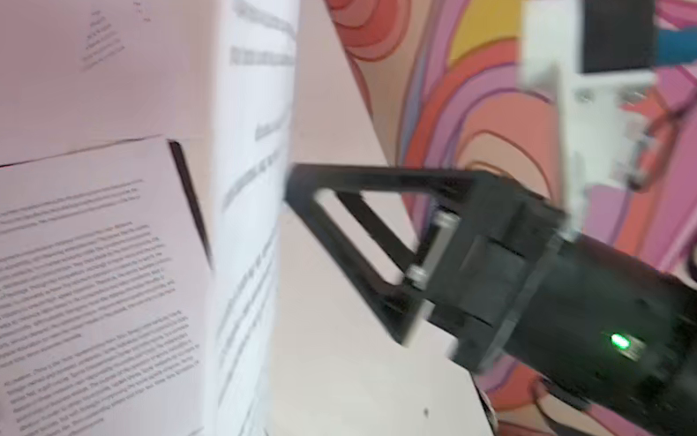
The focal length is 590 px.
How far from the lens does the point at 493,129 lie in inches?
26.19

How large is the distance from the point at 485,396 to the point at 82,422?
47.2 cm

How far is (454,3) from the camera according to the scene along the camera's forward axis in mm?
660

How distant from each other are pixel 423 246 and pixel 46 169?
0.919 feet

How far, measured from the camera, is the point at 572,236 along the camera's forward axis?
10.63 inches

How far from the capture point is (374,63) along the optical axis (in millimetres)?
729

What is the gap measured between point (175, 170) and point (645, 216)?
40.9 cm

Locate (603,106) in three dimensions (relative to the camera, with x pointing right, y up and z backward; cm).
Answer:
(9.5, 4.1, -27.4)

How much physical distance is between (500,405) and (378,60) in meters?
0.390

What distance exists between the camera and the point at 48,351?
1.155 ft

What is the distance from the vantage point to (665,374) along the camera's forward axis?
0.262 metres

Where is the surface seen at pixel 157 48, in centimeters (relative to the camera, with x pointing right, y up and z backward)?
(-16.4, 13.5, -49.0)

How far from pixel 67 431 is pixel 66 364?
41 millimetres

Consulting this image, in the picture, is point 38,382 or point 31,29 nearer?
point 38,382

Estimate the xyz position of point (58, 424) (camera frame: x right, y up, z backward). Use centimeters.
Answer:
(-18.6, -12.5, -34.4)

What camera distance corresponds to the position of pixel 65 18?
0.433 metres

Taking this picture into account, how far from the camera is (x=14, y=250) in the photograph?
0.354m

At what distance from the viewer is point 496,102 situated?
2.158 ft

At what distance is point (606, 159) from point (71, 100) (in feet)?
1.123
